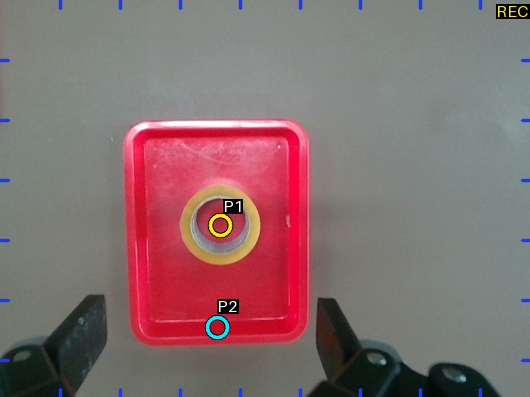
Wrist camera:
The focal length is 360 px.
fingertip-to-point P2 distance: 16.6 inches
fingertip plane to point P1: 15.1 inches
